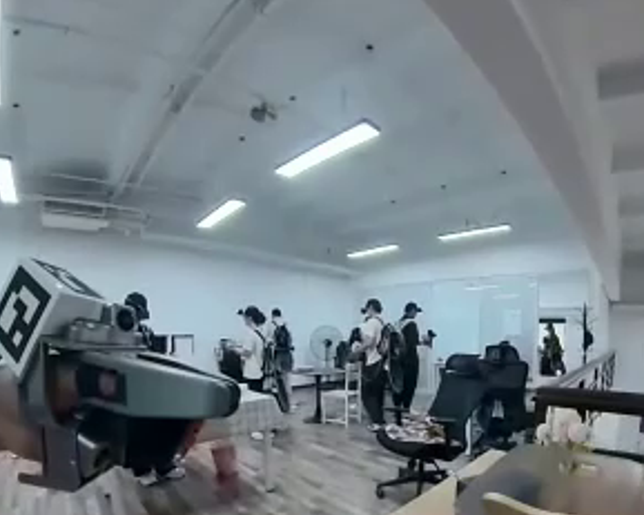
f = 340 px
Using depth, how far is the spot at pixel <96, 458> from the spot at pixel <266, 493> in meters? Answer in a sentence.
The Euclidean distance from the spot at pixel <96, 458> to the spot at pixel <266, 493> measures 2.55 m.
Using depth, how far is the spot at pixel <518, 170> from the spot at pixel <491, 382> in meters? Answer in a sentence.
The Euclidean distance from the spot at pixel <518, 170> to the spot at pixel <491, 382> measures 3.44 m.
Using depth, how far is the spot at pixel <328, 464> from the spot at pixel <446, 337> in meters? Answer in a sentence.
The Euclidean distance from the spot at pixel <328, 464> to the spot at pixel <446, 337> measures 3.45 m.
